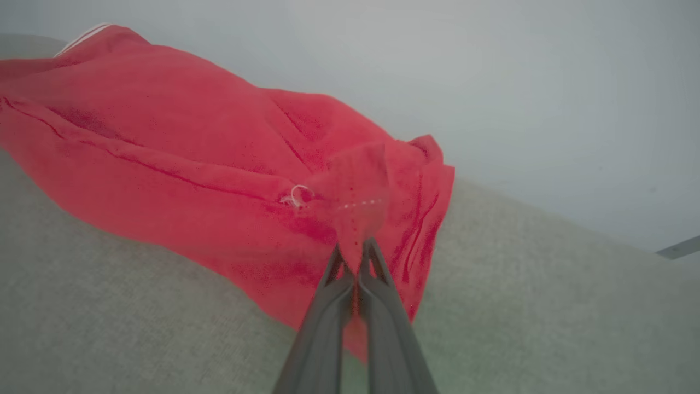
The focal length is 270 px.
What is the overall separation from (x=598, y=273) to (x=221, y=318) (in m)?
0.280

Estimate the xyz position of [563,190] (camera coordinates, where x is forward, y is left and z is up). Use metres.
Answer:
(0.341, -0.272, 0.009)

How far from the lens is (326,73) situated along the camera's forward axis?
33.0 cm

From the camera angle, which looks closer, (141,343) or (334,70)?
(141,343)

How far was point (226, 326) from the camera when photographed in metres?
0.160

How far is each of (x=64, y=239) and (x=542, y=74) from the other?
1.352 feet

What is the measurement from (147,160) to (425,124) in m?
0.286

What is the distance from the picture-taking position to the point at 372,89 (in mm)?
325

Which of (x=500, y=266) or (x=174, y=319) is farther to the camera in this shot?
(x=500, y=266)

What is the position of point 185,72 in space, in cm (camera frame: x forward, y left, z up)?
(22.2, 13.7, 10.5)

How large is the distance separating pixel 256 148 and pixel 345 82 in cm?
17.9

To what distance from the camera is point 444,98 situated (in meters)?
0.301

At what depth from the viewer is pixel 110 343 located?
5.91 inches

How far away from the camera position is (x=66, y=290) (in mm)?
163

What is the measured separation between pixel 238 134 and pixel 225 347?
142 millimetres

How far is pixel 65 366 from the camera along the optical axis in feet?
0.466

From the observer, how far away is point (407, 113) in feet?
1.093

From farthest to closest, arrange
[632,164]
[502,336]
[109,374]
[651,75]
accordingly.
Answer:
[632,164], [651,75], [502,336], [109,374]

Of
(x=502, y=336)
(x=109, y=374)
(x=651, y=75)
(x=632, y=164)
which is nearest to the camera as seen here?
(x=109, y=374)

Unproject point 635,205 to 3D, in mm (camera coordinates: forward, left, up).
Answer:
(320, -351, -9)

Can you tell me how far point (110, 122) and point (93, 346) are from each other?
0.154 metres

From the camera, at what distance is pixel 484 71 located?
10.48 inches

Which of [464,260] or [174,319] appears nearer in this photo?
[174,319]
